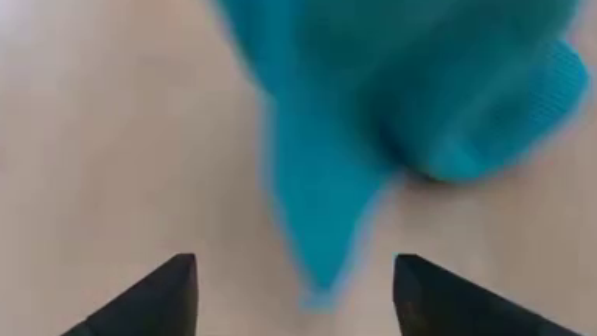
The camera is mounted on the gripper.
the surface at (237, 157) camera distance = 200 mm.
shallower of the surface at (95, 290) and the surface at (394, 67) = The surface at (394, 67).
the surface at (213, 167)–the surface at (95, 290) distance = 63 mm.
